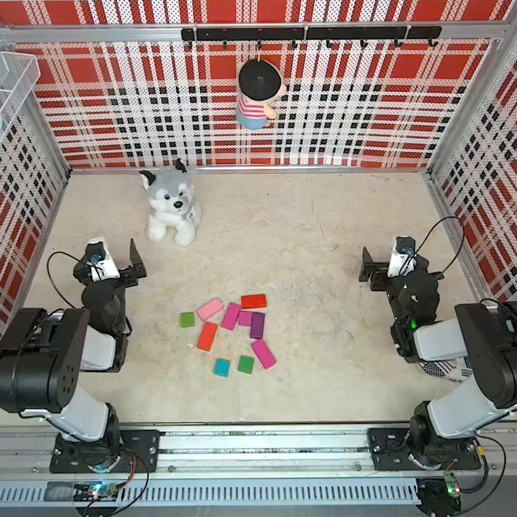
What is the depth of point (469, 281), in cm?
101.2
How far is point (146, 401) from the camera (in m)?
0.811
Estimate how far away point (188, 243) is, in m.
1.052
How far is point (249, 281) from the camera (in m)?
1.002
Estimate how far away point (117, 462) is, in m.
0.729
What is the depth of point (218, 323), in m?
0.914
